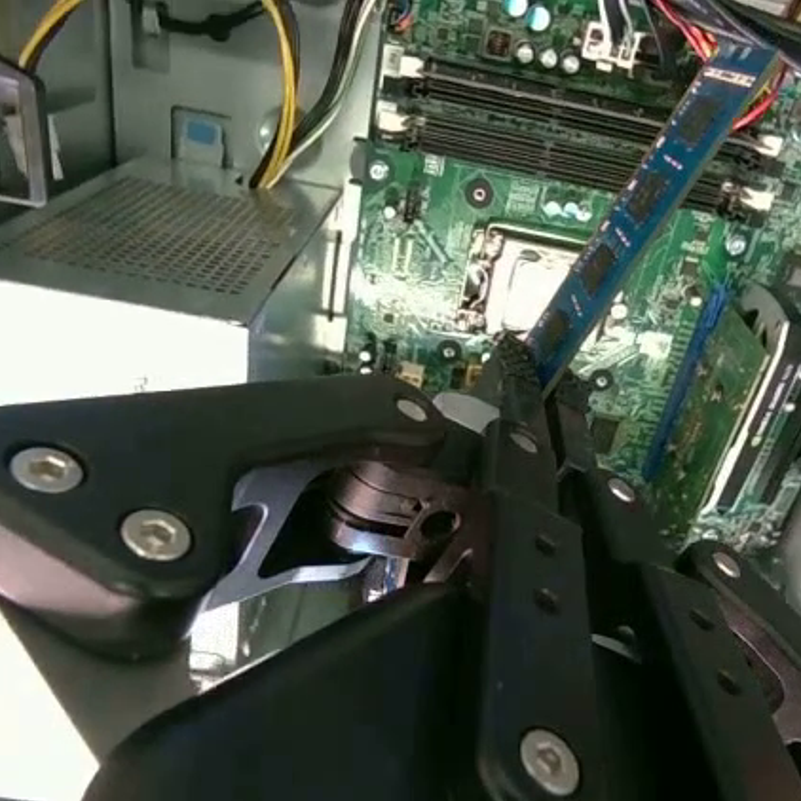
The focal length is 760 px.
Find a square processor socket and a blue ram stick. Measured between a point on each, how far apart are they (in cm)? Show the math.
Square processor socket: at (532, 266), depth ≈ 32.8 cm
Blue ram stick: at (737, 71), depth ≈ 14.4 cm
Gap in the image plane ≈ 2.5 cm
Depth gap = 32.8 - 14.4 = 18.4 cm
Distance = √(gap in the image plane² + depth gap²) = √(2.5² + 18.4²) = 18.6 cm
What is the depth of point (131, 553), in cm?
6.9
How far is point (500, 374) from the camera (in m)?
0.153
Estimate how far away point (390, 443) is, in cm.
11.1
